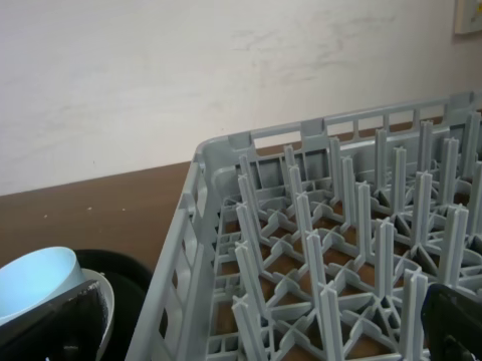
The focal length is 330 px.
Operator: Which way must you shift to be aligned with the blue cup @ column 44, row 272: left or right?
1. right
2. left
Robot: 2.
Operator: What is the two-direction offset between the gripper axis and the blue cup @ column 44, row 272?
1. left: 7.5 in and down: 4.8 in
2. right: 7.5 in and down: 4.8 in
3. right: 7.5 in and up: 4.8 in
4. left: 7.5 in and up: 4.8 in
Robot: 1.
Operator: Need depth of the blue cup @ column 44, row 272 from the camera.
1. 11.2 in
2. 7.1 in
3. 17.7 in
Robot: 1.
